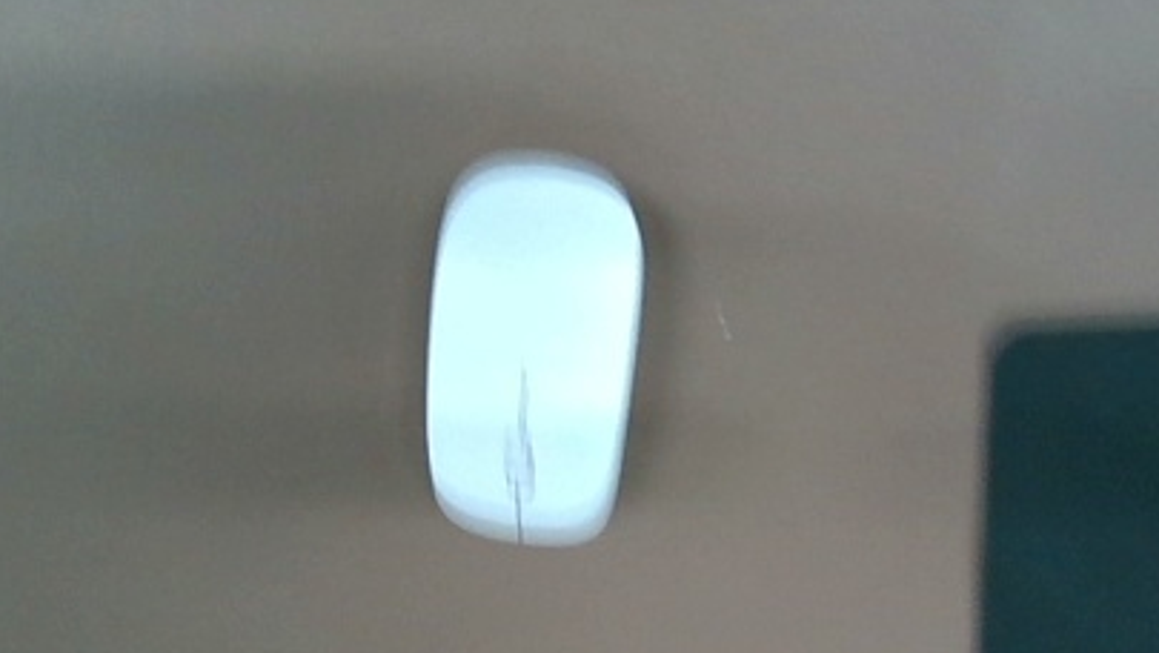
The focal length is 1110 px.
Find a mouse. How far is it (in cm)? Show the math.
Location: (533, 396)
Endpoints: (512, 543), (551, 158)
Size in pixels = √((551 − 512)² + (543 − 158)²) = 387 px
True size ≈ 12.0 cm
Depth = focal length × true size ÷ size in pixels = 1110 × 12.0 ÷ 387 = 34.4 cm
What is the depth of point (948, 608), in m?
0.361
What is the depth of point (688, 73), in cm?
30.2
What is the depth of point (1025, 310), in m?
0.326
